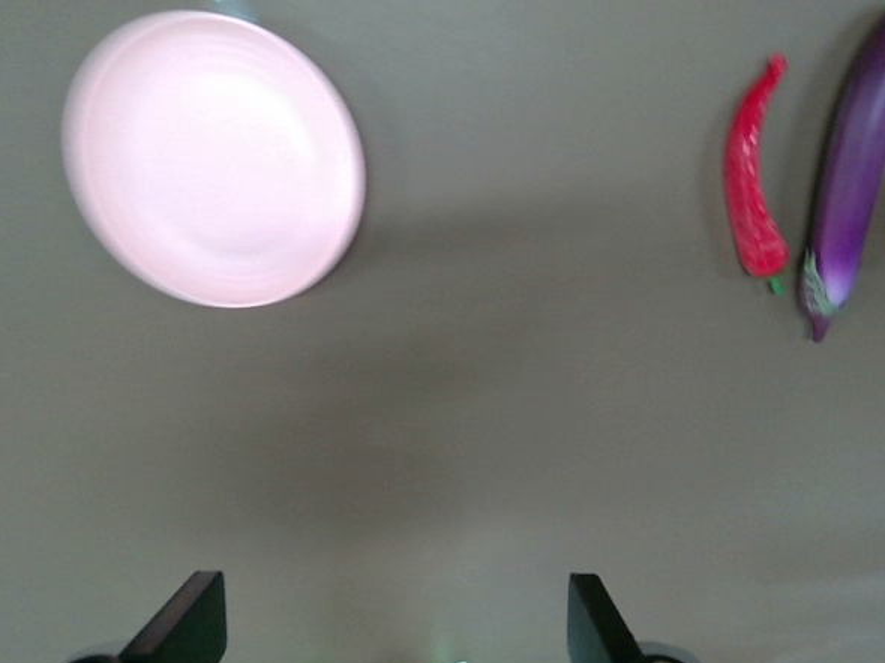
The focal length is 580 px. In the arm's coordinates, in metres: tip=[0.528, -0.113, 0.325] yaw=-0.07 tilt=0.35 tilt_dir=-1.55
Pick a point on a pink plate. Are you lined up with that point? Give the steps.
Pink plate: at (213, 159)
Going straight down, the gripper lands at: (407, 268)
Gap right in the image ≈ -0.136 m
Gap up in the image ≈ 0.087 m
Image right, in the arm's axes = (cos(yaw), sin(yaw)) = (cos(-0.07), sin(-0.07)) = (0.998, -0.070)
Image up, in the arm's axes = (-sin(yaw), cos(yaw)) = (0.070, 0.998)
Move = gap right * image right + gap up * image up = -0.136 * (0.998, -0.070) + 0.087 * (0.070, 0.998) = (-0.130, 0.096) m
New position = tip + move = (0.528, -0.113) + (-0.130, 0.096) = (0.398, -0.017) m
Length of the move = sqrt((-0.130)^2 + 0.096^2) = 0.162 m
Lined up (within 0.02 m)? 0.162 >= 0.02, so no
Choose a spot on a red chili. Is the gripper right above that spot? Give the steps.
Red chili: at (752, 179)
Going straight down, the gripper lands at: (407, 268)
Gap right in the image ≈ 0.264 m
Gap up in the image ≈ 0.065 m
Image right, in the arm's axes = (cos(yaw), sin(yaw)) = (cos(-0.07), sin(-0.07)) = (0.998, -0.070)
Image up, in the arm's axes = (-sin(yaw), cos(yaw)) = (0.070, 0.998)
Move = gap right * image right + gap up * image up = 0.264 * (0.998, -0.070) + 0.065 * (0.070, 0.998) = (0.268, 0.046) m
New position = tip + move = (0.528, -0.113) + (0.268, 0.046) = (0.796, -0.067) m
Length of the move = sqrt(0.268^2 + 0.046^2) = 0.272 m
Lined up (within 0.02 m)? 0.272 >= 0.02, so no
